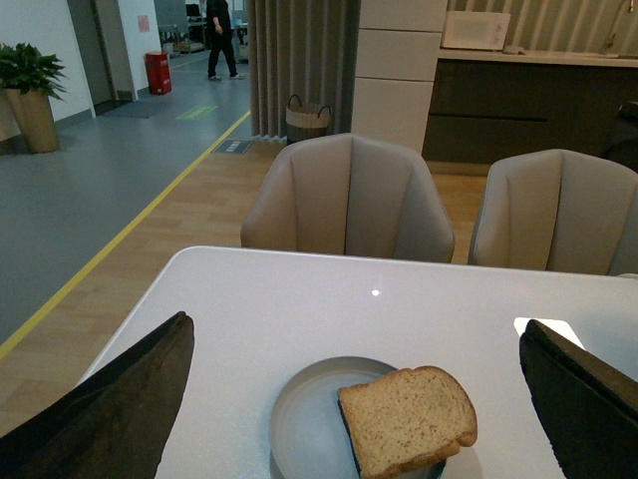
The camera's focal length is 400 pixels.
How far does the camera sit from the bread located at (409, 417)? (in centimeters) Measured from the camera, the bread located at (409, 417) is 43.1 cm away.
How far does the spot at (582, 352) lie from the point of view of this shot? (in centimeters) In this image, the depth of the spot at (582, 352) is roughly 8.5 cm.
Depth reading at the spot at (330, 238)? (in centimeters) From the lens, the spot at (330, 238) is about 95.1 cm away.
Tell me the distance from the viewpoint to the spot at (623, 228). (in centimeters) The estimated depth of the spot at (623, 228) from the camera is 89.2 cm.
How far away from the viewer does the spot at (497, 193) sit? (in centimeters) The camera's distance to the spot at (497, 193) comes out to 87.8 cm.
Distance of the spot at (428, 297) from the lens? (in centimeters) The picture puts the spot at (428, 297) at a depth of 70.2 cm.
